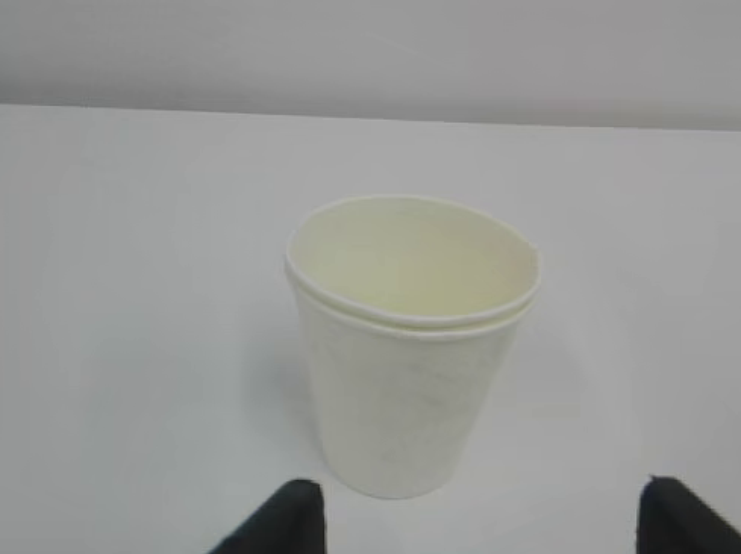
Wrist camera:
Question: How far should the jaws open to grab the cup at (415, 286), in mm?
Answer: 66 mm, roughly.

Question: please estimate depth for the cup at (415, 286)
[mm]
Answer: Somewhere near 263 mm.

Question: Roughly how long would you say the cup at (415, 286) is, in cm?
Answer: I'd put the cup at (415, 286) at 9.6 cm.

